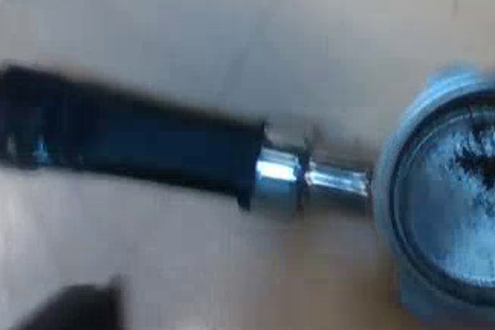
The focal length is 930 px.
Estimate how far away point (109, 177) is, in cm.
26.1
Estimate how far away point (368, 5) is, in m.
0.264
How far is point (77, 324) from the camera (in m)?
0.097
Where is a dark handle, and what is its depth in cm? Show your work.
Position in the image: (49, 121)
Endpoints: (114, 174), (131, 96)
Size in the image = sqrt((131 - 114)^2 + (174 - 96)^2) = 80 px
True size ≈ 2.0 cm
Depth = focal length * true size / size in the image = 930 * 2.0 / 80 = 23.2 cm
